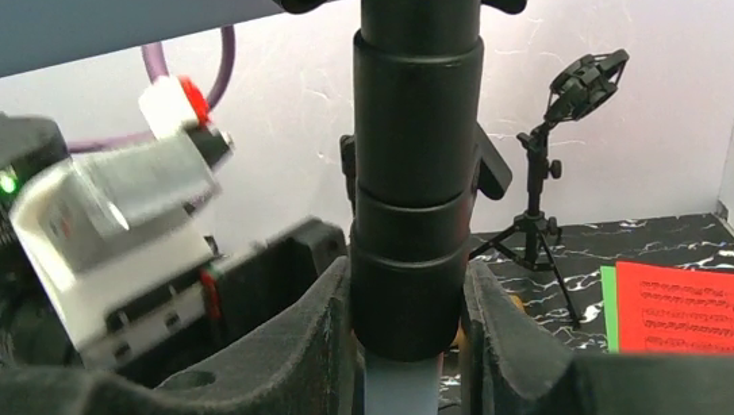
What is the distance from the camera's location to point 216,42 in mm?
701

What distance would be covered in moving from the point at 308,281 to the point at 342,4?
0.499 m

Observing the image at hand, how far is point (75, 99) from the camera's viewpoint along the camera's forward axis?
2.443ft

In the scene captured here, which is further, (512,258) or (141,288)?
(512,258)

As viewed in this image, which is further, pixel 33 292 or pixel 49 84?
pixel 49 84

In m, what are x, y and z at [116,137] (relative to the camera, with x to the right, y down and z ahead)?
(-0.308, -0.088, 0.771)

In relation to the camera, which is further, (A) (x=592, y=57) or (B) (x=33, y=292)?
(A) (x=592, y=57)

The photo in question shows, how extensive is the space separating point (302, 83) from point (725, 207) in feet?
2.010

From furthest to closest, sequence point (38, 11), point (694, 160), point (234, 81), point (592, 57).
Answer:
1. point (694, 160)
2. point (234, 81)
3. point (592, 57)
4. point (38, 11)

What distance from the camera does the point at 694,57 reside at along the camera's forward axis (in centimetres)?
70.1

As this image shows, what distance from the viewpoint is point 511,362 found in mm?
78

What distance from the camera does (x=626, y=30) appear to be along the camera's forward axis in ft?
2.247

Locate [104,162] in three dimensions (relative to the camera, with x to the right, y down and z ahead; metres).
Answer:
(-0.076, -0.013, 0.181)

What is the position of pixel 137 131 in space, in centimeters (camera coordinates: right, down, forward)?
(-28.0, -9.4, 76.2)

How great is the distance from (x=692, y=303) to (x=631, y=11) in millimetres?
356

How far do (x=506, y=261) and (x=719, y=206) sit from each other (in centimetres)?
34.7

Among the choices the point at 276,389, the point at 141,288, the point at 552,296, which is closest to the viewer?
the point at 276,389

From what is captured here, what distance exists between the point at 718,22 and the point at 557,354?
2.515ft

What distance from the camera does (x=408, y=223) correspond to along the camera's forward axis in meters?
0.107

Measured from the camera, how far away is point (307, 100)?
738 mm

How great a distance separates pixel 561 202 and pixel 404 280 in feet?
2.468

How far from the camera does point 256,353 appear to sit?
8.7cm

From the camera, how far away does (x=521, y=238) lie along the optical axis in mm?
780
